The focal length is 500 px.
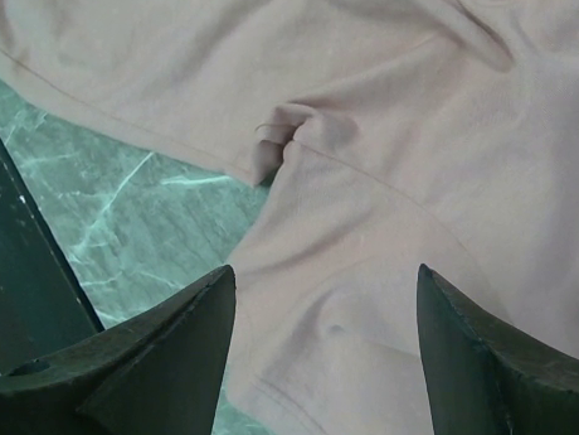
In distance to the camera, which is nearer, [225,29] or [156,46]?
[225,29]

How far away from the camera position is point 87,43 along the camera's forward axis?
0.303 m

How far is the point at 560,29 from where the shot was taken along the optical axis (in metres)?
0.170

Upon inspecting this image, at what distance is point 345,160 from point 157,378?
0.159 metres

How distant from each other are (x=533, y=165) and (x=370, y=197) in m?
0.081

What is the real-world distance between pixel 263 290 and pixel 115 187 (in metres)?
0.116

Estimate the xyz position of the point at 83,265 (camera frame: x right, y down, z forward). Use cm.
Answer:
(-13.5, 3.2, 34.3)

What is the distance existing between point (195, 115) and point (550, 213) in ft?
0.610

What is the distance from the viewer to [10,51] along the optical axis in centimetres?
33.5

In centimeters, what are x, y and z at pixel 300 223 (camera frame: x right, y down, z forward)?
(0.6, 0.3, 25.5)

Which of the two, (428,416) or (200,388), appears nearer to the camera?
(200,388)

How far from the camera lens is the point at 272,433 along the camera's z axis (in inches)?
11.73

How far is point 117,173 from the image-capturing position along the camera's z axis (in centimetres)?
31.3

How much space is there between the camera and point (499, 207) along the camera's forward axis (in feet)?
0.628

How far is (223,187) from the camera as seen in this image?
10.97 inches

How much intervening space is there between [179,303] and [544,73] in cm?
14.5

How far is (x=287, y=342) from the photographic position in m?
0.254

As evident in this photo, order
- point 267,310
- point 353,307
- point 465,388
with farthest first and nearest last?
1. point 267,310
2. point 353,307
3. point 465,388

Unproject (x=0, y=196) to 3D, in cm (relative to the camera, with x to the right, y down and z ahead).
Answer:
(-20.0, -1.5, 36.6)

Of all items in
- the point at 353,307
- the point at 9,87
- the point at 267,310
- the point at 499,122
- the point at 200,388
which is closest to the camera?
the point at 200,388

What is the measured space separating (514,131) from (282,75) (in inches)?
4.65

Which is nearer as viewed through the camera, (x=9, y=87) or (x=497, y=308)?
(x=497, y=308)

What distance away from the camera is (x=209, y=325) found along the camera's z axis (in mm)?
123
